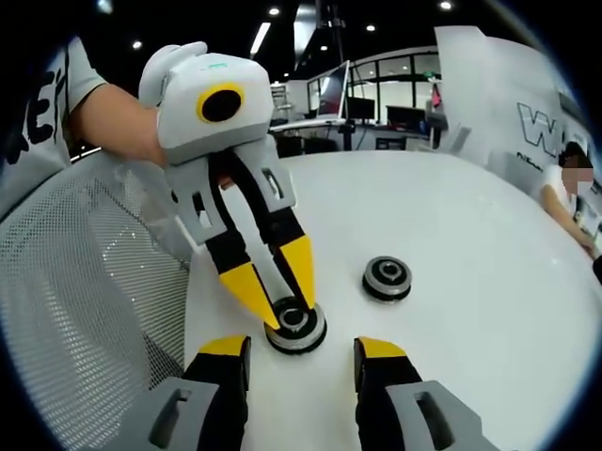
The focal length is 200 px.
### is point (x=427, y=348) further away than 5 centimeters from cam
Answer yes or no.
Yes

### Which is nearest the camera out of point (x=372, y=127) and point (x=295, y=161)?
Point (x=295, y=161)

### Depth reading at point (x=312, y=224)?
25.7 centimeters

### what is distance of point (x=310, y=173) to the camera
44.3 centimeters

### Report the depth value at point (x=442, y=303).
14.2 centimeters

### What's the distance to point (x=290, y=320) from the camera position?
12.3 centimeters

